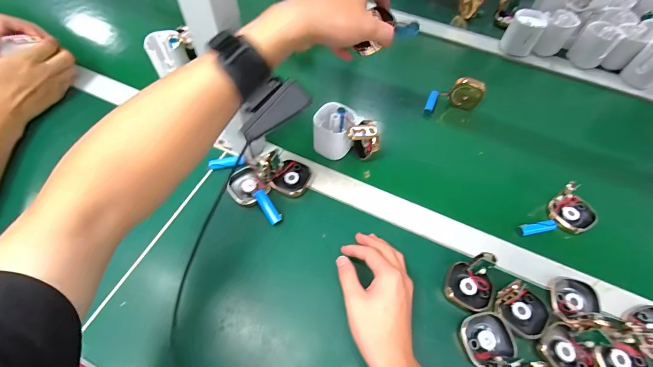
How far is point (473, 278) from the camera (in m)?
0.34
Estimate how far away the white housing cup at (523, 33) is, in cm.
61.3
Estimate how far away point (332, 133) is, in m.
0.43
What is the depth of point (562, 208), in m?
0.39
